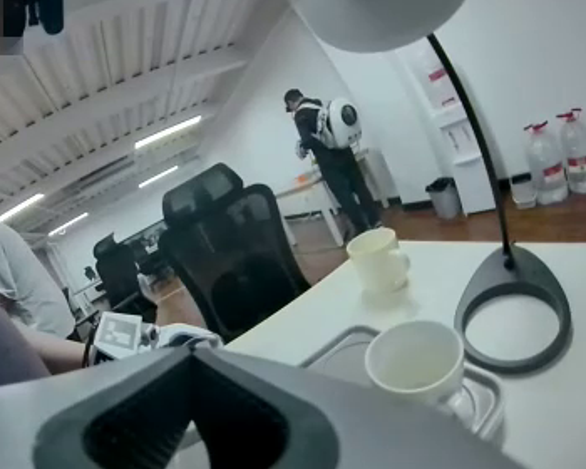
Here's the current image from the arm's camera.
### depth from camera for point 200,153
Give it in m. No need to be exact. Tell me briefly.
Seen from the camera, point 200,153 lies at a depth of 4.8 meters.

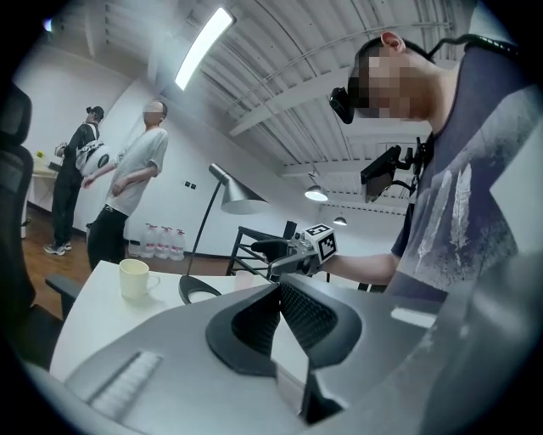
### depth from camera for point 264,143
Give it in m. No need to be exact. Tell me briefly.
Seen from the camera, point 264,143 lies at a depth of 2.9 meters.

